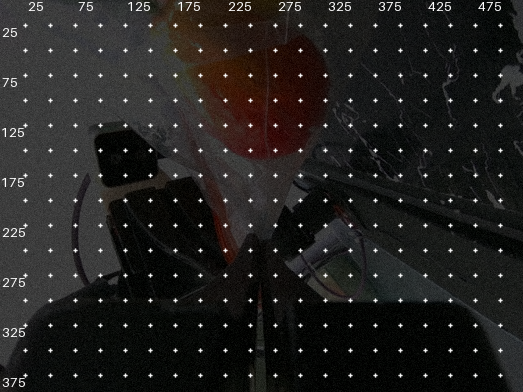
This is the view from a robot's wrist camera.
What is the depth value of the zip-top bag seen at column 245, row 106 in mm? About 124 mm.
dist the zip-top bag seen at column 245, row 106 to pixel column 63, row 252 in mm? About 861 mm.
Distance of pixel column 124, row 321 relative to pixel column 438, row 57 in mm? About 163 mm.
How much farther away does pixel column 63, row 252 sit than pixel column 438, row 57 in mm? About 664 mm.
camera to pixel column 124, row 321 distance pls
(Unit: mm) About 33 mm.
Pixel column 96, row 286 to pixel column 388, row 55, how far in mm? About 271 mm.
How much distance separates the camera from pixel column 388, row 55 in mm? About 172 mm.
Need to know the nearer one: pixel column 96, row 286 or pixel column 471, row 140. Pixel column 471, row 140.
